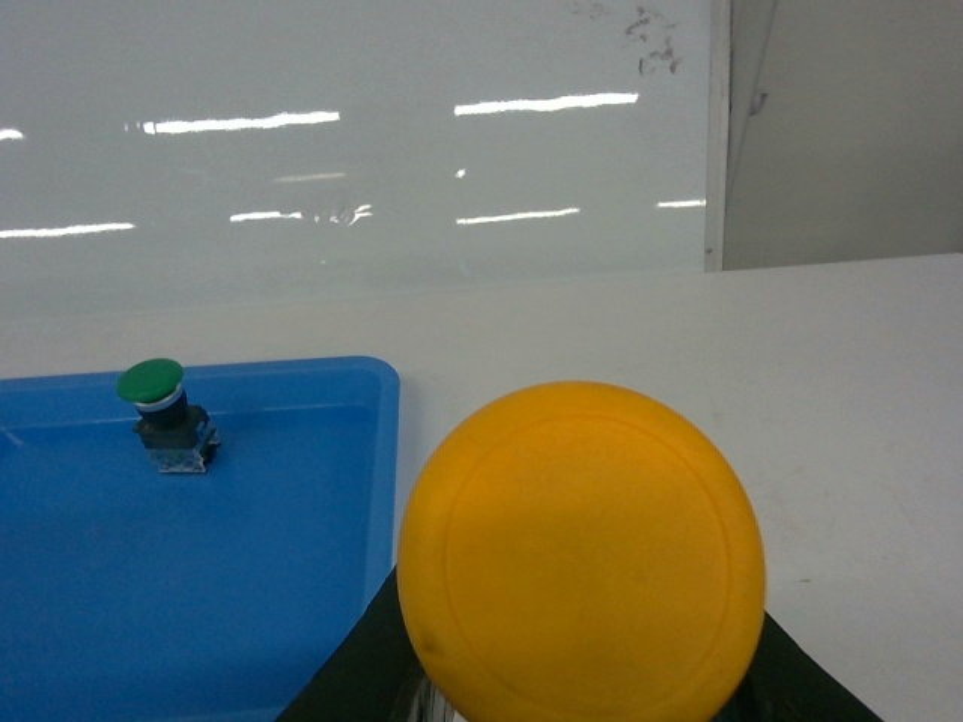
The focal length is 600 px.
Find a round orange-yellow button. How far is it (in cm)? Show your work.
Pixel: (581, 551)
Edges: (399, 552), (763, 552)
Size in the image = 763 - 399 = 364 px
Actual size ≈ 4.0 cm
Depth = focal length × actual size / size in the image = 600 × 4.0 / 364 = 6.6 cm
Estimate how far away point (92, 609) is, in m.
0.337
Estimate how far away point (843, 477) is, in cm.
40.5
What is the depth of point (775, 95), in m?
0.588
